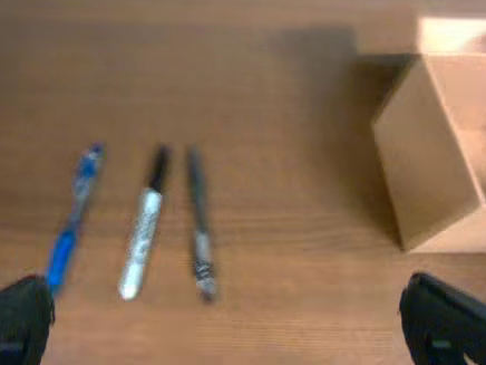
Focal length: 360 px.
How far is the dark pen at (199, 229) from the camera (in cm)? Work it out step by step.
Real size ≈ 13.7 cm
Endpoints: (190, 147), (207, 300)
Size in pixels = √((207 - 190)² + (300 - 147)²) = 154 px
Distance from the camera = focal length × real size / size in pixels = 360 × 13.7 / 154 = 32.0 cm
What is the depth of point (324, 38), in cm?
42.8
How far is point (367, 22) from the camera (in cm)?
44.6
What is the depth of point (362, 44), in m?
0.427
